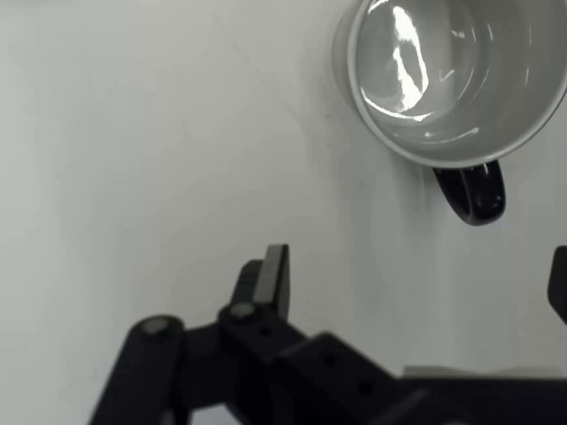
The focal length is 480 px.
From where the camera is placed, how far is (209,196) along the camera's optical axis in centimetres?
29.4

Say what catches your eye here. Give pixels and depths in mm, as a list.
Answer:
- cup [466,67]: 263 mm

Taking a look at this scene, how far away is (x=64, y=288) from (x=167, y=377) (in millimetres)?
246

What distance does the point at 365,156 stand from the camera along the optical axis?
282 mm

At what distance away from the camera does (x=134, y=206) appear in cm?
29.8

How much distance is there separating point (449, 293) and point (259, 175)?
5.63 inches

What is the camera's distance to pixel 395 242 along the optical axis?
0.296m

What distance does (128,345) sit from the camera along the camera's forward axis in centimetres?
10.8

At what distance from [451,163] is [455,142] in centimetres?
4.0

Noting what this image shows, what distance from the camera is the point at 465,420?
74mm

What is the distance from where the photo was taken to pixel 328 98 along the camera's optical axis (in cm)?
27.4

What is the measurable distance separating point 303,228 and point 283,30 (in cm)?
11.5

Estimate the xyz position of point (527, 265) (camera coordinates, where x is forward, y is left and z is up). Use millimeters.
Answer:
(294, -155, -34)

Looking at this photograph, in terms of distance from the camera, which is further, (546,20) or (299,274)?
(299,274)

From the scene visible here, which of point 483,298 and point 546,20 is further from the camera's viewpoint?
point 483,298

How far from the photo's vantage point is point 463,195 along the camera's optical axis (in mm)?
215

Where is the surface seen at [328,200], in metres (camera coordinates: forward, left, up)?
(0.291, -0.027, 0.007)

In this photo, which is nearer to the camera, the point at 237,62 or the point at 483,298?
the point at 237,62
